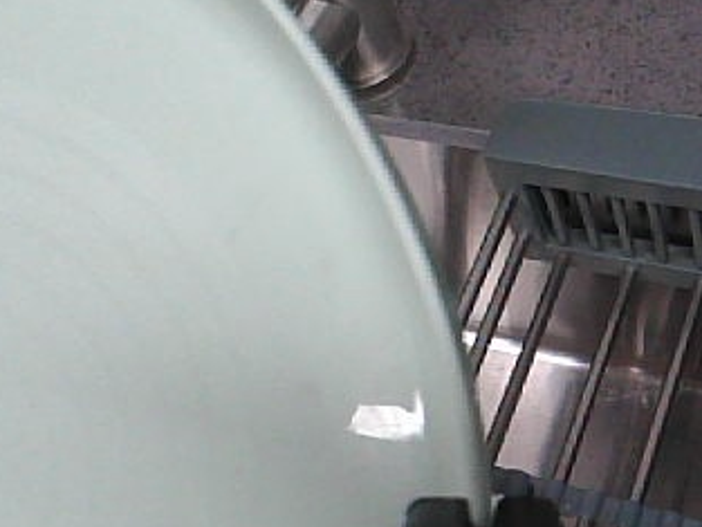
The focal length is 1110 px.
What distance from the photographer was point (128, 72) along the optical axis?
6.33 inches

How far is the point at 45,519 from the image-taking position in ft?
0.573

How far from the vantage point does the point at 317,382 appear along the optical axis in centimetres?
15.3

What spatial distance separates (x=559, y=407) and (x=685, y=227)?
9.8 cm

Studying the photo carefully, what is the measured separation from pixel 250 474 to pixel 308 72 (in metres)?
0.056

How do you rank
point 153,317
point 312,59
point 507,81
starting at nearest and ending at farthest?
point 312,59
point 153,317
point 507,81

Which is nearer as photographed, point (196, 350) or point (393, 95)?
point (196, 350)

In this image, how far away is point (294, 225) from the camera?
15.3 cm

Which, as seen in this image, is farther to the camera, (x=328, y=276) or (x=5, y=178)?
(x=5, y=178)

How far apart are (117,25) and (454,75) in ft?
1.287

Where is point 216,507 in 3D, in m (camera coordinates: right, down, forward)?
(-0.019, 0.035, 0.161)

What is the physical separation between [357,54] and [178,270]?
38.3 cm

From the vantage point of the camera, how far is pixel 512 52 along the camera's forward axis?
0.535 m

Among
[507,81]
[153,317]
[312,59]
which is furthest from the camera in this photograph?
[507,81]

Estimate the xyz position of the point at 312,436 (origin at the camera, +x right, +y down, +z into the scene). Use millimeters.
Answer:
(-5, 24, 153)

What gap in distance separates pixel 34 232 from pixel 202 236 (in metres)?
0.029

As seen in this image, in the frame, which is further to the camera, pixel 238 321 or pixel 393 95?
pixel 393 95

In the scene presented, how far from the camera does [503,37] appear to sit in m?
0.542

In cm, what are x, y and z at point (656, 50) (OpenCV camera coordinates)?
(14.0, -9.9, 50.4)

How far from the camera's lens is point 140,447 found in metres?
0.166

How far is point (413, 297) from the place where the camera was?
14.5 centimetres

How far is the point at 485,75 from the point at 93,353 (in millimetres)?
392

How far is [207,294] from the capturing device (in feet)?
0.521
